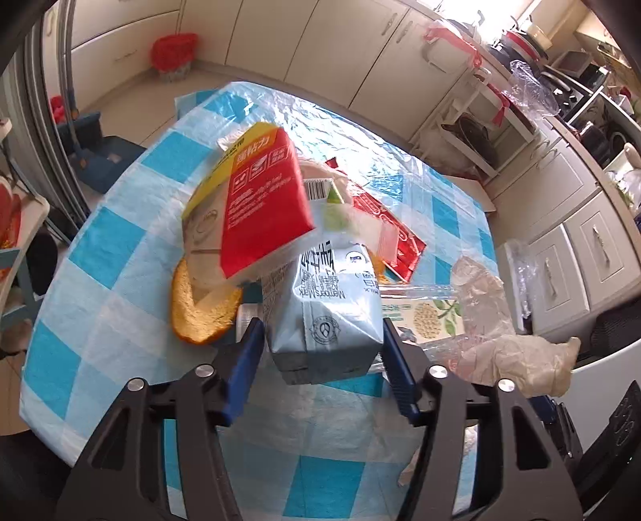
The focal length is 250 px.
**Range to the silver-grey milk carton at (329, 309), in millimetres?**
roughly 93 millimetres

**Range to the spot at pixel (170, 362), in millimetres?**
roughly 131 millimetres

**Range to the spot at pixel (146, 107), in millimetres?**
roughly 747 millimetres

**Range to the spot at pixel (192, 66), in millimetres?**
roughly 957 millimetres

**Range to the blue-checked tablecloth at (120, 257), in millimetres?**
roughly 144 millimetres

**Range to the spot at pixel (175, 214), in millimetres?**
roughly 178 millimetres

